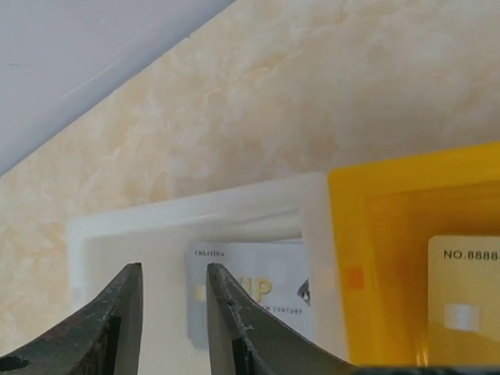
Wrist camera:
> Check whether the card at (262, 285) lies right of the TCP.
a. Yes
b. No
a. Yes
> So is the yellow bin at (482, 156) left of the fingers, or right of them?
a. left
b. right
b. right
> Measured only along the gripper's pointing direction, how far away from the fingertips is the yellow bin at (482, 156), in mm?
11 mm
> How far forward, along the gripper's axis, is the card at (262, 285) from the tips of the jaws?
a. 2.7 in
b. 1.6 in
b. 1.6 in
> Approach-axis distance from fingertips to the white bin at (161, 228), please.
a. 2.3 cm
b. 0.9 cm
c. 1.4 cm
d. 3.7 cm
d. 3.7 cm
